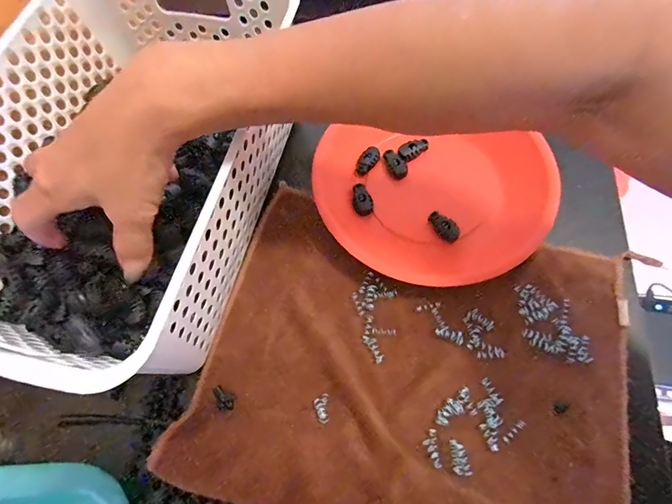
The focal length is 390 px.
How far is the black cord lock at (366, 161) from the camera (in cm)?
35.2
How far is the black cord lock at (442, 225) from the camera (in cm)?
32.1
